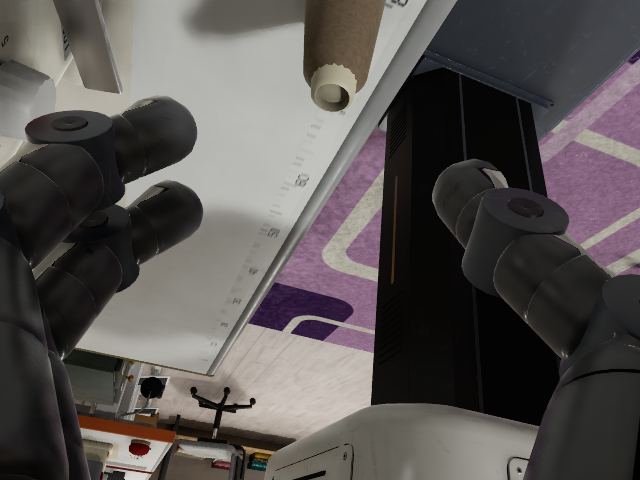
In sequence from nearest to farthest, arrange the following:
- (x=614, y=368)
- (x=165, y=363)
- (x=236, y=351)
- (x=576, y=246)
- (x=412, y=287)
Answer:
(x=614, y=368) → (x=576, y=246) → (x=412, y=287) → (x=165, y=363) → (x=236, y=351)

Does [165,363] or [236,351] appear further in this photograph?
[236,351]

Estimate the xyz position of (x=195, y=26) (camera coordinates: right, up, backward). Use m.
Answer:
(-0.086, 0.148, -0.337)

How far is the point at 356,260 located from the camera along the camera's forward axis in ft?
6.69

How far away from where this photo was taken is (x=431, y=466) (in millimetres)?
279

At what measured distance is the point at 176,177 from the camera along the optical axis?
0.48m

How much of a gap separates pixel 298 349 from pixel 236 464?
127.8 centimetres

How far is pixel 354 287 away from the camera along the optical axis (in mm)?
2242

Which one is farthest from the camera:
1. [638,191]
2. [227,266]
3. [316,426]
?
[316,426]

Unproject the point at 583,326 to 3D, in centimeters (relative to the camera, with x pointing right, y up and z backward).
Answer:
(4.6, -1.5, -8.5)

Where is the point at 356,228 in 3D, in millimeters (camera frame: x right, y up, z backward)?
(138, 44, -1844)

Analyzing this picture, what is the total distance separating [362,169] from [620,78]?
72.5cm

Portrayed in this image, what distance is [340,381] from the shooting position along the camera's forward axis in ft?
11.36

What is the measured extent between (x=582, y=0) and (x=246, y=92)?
0.69 meters

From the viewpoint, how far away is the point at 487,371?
601 millimetres

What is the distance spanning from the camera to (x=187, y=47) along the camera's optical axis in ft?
1.16

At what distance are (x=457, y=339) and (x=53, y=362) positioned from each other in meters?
0.58

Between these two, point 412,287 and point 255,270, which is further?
point 412,287

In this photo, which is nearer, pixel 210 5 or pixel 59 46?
pixel 59 46

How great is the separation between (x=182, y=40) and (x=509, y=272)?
1.053 feet

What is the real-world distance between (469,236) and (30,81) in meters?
0.22

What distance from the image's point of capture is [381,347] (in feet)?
2.32

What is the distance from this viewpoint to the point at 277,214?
20.23 inches
